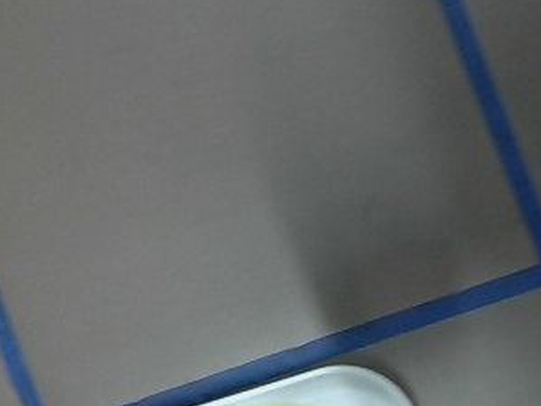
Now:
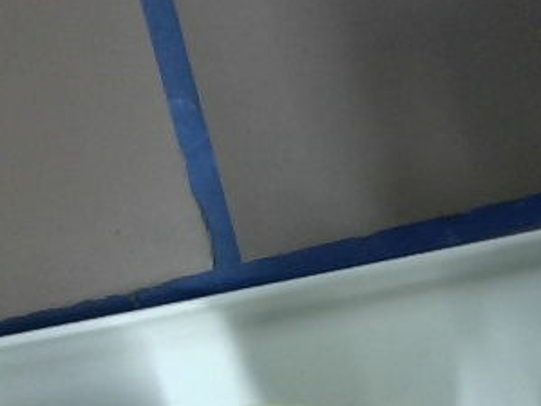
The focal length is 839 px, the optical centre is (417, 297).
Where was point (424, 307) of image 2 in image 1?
out of view
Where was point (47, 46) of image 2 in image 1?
out of view
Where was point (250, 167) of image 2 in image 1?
[50, 363]
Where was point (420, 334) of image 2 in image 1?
out of view
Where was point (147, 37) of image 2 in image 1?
out of view
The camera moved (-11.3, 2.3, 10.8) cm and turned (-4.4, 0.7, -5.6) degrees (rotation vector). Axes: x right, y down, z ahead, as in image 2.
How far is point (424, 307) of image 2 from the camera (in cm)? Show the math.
In image 1: out of view, so can't triangulate
Depth ≈ 25.4 cm
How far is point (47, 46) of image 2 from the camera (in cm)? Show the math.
In image 1: out of view, so can't triangulate
Depth ≈ 24.6 cm
